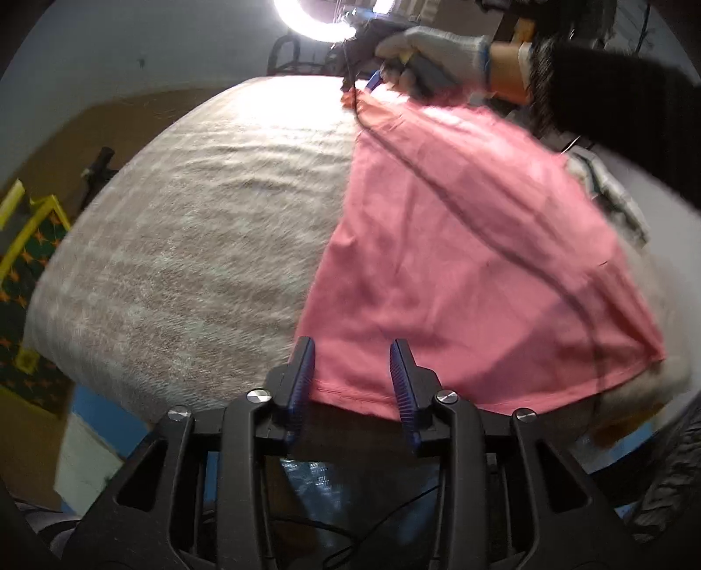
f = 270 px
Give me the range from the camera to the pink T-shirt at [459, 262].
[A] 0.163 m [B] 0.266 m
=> A
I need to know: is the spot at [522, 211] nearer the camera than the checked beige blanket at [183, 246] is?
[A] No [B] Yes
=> A
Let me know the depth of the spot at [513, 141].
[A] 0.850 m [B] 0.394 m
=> B
